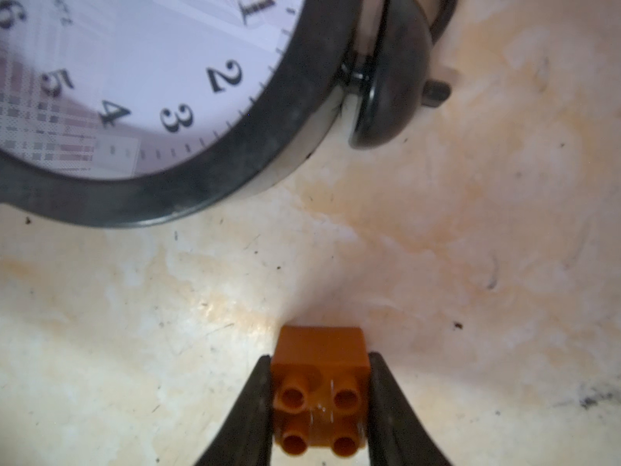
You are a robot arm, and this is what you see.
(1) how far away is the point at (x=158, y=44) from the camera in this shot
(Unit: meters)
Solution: The point at (x=158, y=44) has a depth from the camera of 0.061 m.
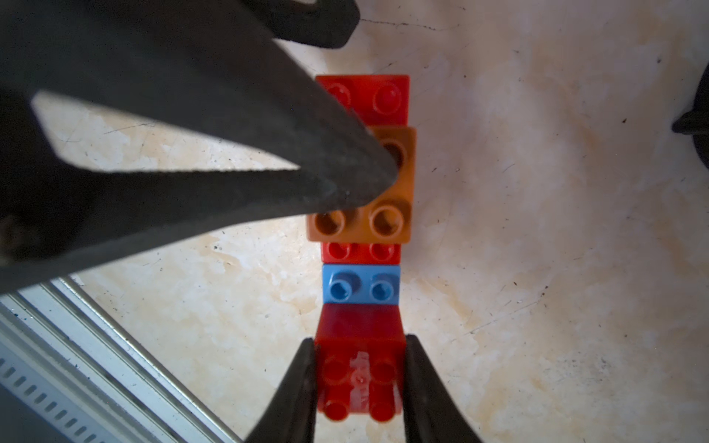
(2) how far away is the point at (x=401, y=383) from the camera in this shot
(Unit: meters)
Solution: The point at (x=401, y=383) has a depth from the camera of 0.083 m.
